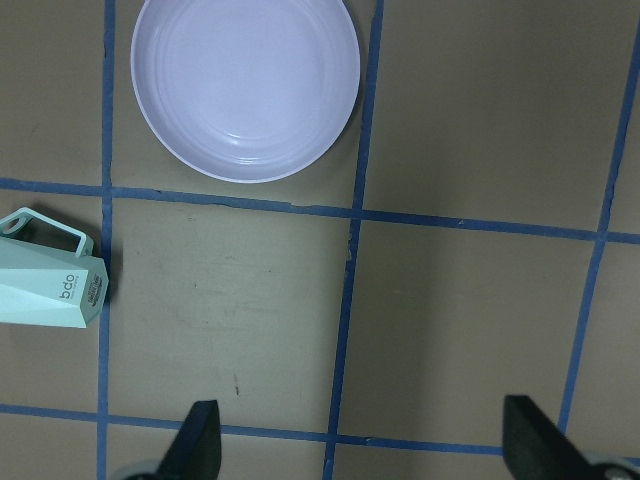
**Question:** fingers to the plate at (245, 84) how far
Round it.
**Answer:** approximately 35 centimetres

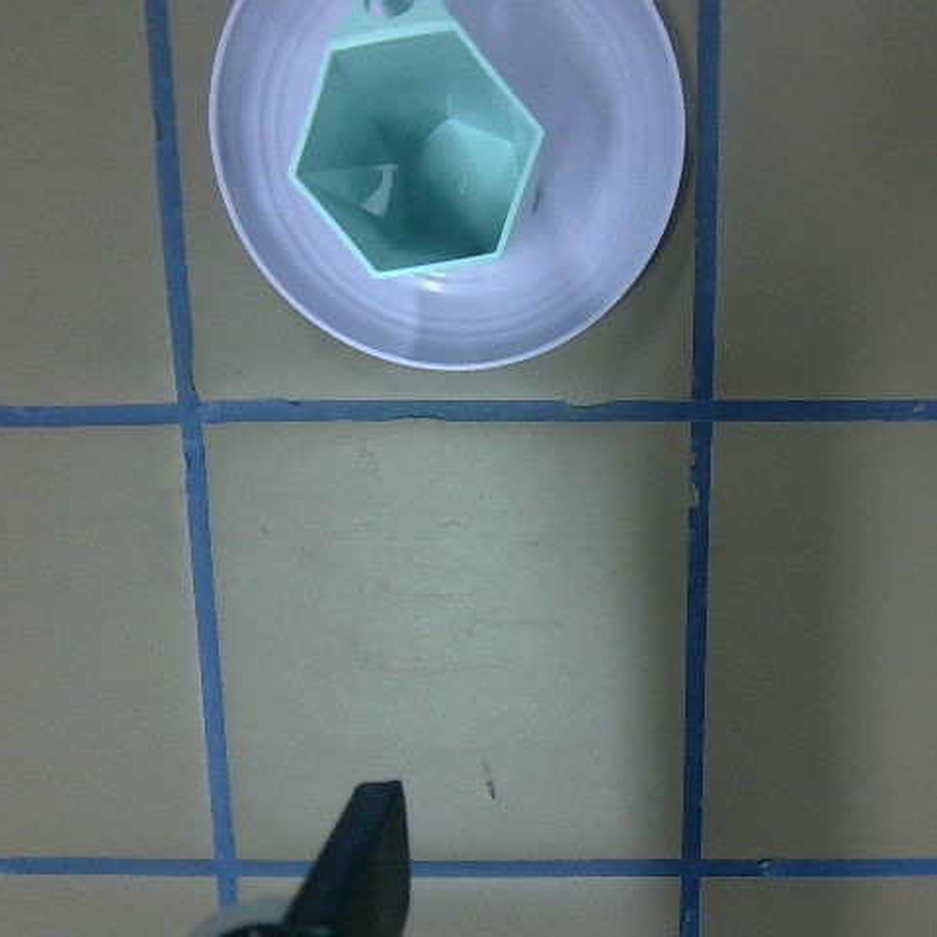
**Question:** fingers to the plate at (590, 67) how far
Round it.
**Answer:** approximately 33 centimetres

